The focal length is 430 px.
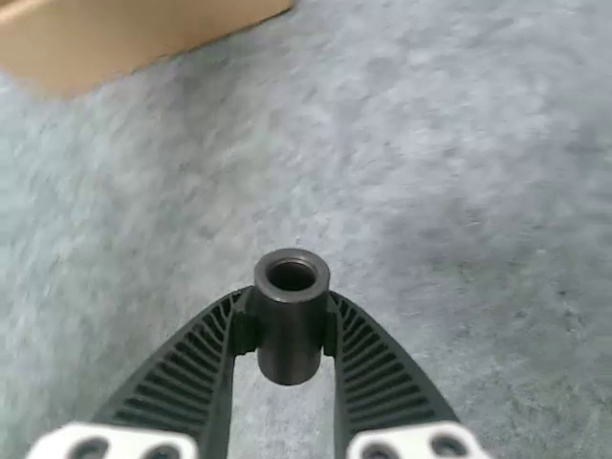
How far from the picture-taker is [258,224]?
0.236 meters

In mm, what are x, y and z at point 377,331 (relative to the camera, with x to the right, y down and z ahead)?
(15, 25, 108)

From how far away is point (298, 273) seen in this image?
0.401ft

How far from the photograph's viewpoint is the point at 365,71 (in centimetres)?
24.7

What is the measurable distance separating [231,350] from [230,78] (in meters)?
0.206

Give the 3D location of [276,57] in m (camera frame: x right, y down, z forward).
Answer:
(-0.024, -0.105, 0.265)

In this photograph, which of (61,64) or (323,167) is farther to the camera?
(61,64)

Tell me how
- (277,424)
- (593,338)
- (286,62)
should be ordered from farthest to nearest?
1. (286,62)
2. (277,424)
3. (593,338)

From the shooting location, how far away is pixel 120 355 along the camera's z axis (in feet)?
0.768

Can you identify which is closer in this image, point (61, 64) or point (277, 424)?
point (277, 424)

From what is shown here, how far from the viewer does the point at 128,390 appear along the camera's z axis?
0.276 feet

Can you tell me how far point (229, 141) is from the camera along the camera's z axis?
256 mm

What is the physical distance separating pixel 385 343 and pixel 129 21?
0.811 feet

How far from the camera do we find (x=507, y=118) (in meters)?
0.218

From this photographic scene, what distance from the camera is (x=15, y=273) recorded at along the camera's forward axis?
0.267 meters

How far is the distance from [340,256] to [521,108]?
118 mm

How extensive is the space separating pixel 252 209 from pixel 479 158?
12.2cm

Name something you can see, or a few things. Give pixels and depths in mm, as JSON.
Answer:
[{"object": "single black sleeve", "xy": [292, 316], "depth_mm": 110}]
